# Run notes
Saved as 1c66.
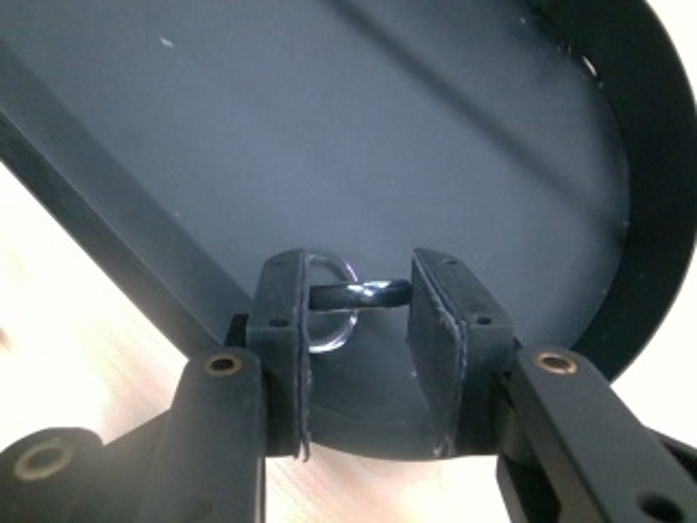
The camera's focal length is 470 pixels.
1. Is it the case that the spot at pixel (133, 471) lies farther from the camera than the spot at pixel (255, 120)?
no
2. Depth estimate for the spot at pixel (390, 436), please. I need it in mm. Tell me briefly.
Depth: 138 millimetres.
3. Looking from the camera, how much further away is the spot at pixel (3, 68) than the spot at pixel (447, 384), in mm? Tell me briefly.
Estimated 71 millimetres.
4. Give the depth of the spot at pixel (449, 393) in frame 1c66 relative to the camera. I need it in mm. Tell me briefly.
82 millimetres or so.
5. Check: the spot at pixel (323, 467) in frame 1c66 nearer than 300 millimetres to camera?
yes
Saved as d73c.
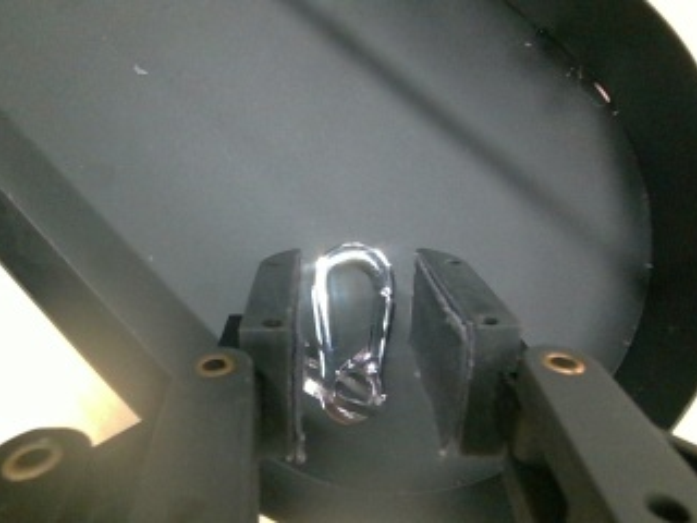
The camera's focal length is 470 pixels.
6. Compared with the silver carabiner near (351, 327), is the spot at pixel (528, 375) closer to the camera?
yes
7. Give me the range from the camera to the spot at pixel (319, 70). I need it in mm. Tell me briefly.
I'd say 145 millimetres.
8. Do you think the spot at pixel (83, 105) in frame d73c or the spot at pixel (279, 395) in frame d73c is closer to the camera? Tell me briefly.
Pretty sure it's the spot at pixel (279, 395) in frame d73c.
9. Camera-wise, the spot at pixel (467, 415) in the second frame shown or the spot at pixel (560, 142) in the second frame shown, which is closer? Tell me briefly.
The spot at pixel (467, 415) in the second frame shown is closer to the camera.
